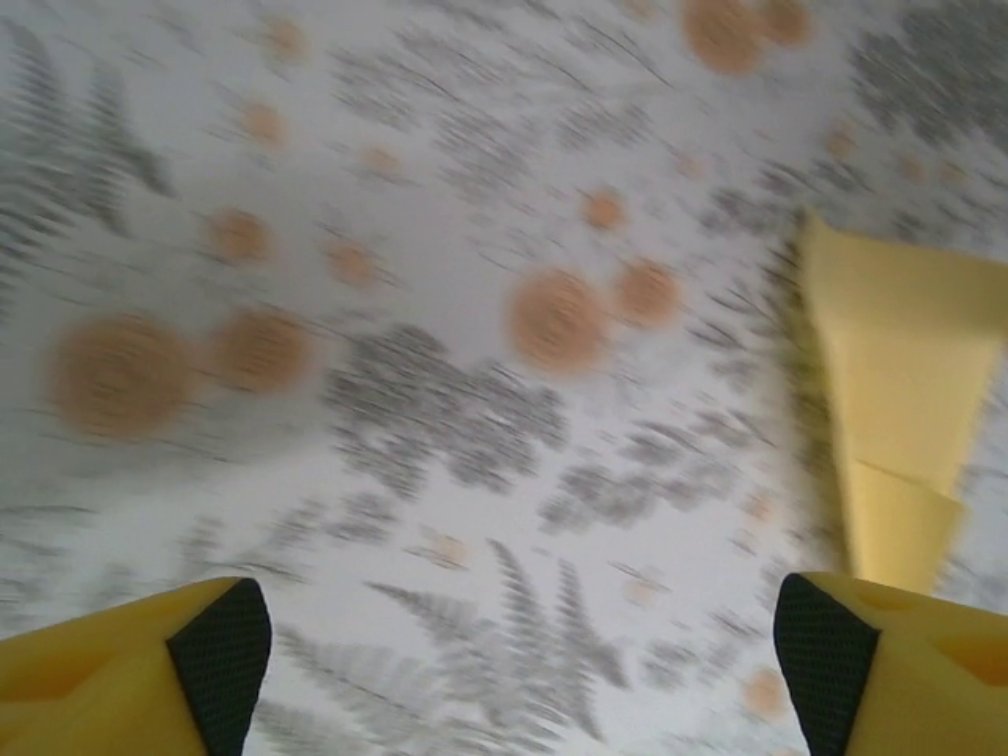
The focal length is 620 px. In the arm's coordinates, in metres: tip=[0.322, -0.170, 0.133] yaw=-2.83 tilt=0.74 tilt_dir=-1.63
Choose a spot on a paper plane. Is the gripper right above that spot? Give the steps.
Paper plane: pixel (903, 364)
Spot straight below the gripper: (407, 560)
Error right in the image ≈ 0.206 m
Error up in the image ≈ 0.075 m
Image right, in the arm's axes = (cos(yaw), sin(yaw)) = (cos(-2.83), sin(-2.83)) = (-0.952, -0.307)
Image up, in the arm's axes = (-sin(yaw), cos(yaw)) = (0.307, -0.952)
Move = error right · image right + error up · image up = 0.206 · (-0.952, -0.307) + 0.075 · (0.307, -0.952) = (-0.173, -0.135) m
Goal = tip + move = (0.322, -0.170) + (-0.173, -0.135) = (0.149, -0.305) m
Distance to move = √((-0.173)² + (-0.135)²) = 0.219 m
Lined up (within 0.02 m)? 0.219 ≥ 0.02, so no
